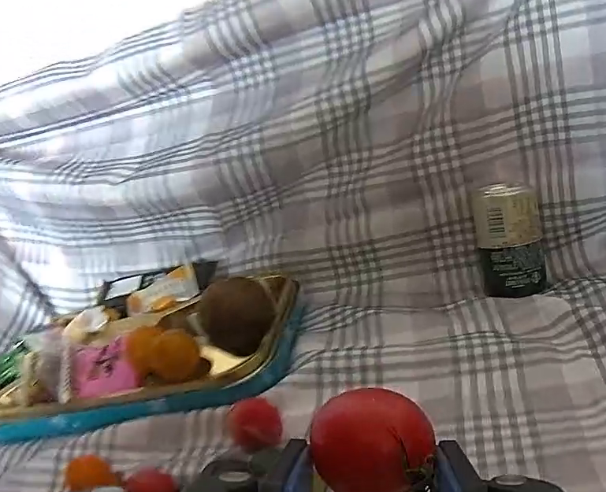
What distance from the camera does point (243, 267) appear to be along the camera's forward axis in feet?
2.03

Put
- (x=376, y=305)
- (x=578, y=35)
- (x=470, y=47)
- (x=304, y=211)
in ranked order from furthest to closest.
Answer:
(x=304, y=211), (x=376, y=305), (x=470, y=47), (x=578, y=35)

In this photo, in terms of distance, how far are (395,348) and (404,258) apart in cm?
14.4

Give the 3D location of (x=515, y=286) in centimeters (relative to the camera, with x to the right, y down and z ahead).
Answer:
(17.8, 3.3, 47.2)

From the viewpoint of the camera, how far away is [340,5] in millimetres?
505

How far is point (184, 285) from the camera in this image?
0.58m

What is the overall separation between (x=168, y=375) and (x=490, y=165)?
0.32 m

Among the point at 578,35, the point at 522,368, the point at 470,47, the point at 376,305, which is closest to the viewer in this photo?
the point at 522,368

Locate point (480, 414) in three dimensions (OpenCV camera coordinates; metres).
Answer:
(0.108, 0.103, 0.338)

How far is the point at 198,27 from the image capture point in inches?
20.38

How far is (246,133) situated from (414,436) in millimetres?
433

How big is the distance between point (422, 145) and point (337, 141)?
7.8 cm

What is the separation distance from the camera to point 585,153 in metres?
0.45

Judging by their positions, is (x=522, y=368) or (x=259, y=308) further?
(x=259, y=308)

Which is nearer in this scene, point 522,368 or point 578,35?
point 522,368

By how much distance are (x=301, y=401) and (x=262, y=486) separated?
314 millimetres

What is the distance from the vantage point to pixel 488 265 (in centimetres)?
48.6

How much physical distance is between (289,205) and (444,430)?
0.31 meters

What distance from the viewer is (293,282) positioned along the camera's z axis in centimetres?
57.0

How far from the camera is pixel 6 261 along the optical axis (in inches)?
25.05

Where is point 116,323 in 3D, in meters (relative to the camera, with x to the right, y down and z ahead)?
(-0.181, 0.071, 0.543)

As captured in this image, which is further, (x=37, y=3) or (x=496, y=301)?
(x=37, y=3)

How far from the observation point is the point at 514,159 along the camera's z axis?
1.581ft
